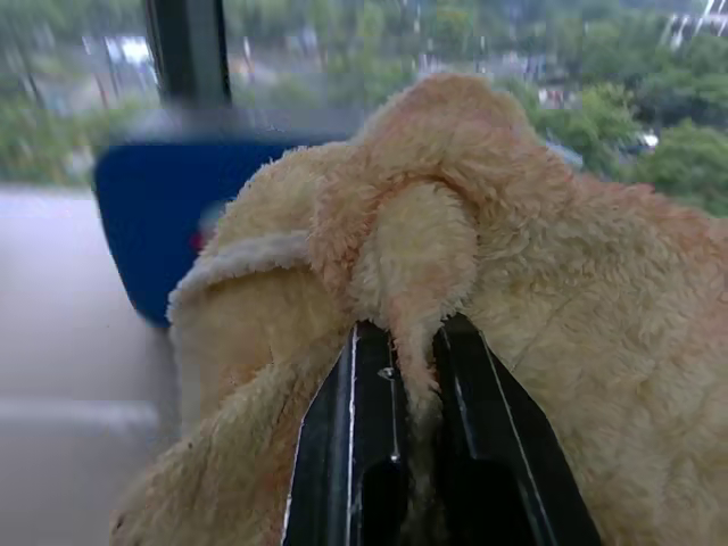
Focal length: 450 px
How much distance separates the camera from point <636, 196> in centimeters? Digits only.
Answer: 9.9
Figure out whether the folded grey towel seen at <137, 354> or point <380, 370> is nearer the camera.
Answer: No folded grey towel in this image.
